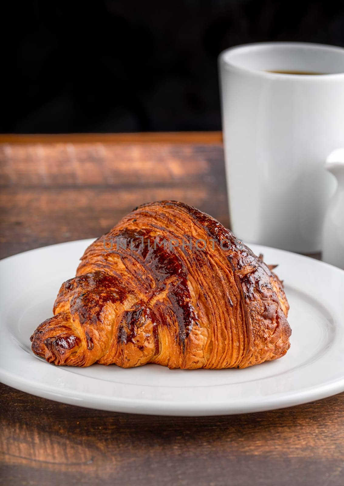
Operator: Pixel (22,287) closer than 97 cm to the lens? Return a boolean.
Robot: True
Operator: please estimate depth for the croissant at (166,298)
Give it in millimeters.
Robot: 499 mm
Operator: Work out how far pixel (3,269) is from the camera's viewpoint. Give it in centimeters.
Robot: 58.9 cm
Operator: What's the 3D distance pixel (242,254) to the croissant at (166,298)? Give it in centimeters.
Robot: 4.8 cm
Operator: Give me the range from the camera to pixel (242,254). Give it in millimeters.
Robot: 502 mm
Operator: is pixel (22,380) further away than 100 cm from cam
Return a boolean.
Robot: False
